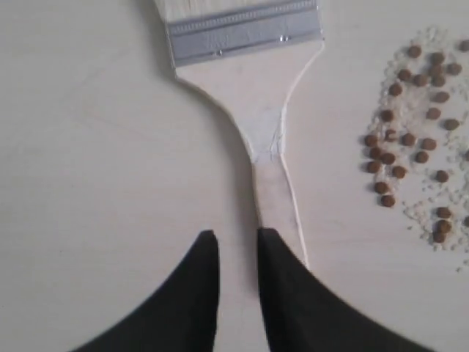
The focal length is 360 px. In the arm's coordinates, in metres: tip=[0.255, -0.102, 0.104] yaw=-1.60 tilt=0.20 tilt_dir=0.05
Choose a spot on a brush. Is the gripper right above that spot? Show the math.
Brush: at (243, 51)
Going straight down, the gripper lands at: (238, 180)
Offset right in the image ≈ 0.003 m
Offset up in the image ≈ 0.083 m
Image right, in the arm's axes = (cos(yaw), sin(yaw)) = (cos(-1.60), sin(-1.60)) = (-0.029, -1.000)
Image up, in the arm's axes = (-sin(yaw), cos(yaw)) = (1.000, -0.029)
Move = offset right · image right + offset up · image up = 0.003 · (-0.029, -1.000) + 0.083 · (1.000, -0.029) = (0.083, -0.005) m
Goal = tip + move = (0.255, -0.102) + (0.083, -0.005) = (0.338, -0.107) m
Distance to move = √(0.083² + (-0.005)²) = 0.083 m
Lined up (within 0.02 m)? 0.083 ≥ 0.02, so no
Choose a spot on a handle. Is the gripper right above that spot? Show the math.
Handle: at (275, 201)
Going straight down, the gripper lands at: (238, 180)
Offset right in the image ≈ 0.023 m
Offset up in the image ≈ -0.010 m
Image right, in the arm's axes = (cos(yaw), sin(yaw)) = (cos(-1.60), sin(-1.60)) = (-0.029, -1.000)
Image up, in the arm's axes = (-sin(yaw), cos(yaw)) = (1.000, -0.029)
Move = offset right · image right + offset up · image up = 0.023 · (-0.029, -1.000) + (-0.010) · (1.000, -0.029) = (-0.011, -0.023) m
Goal = tip + move = (0.255, -0.102) + (-0.011, -0.023) = (0.244, -0.125) m
Distance to move = √((-0.011)² + (-0.023)²) = 0.025 m
Lined up (within 0.02 m)? 0.025 ≥ 0.02, so no
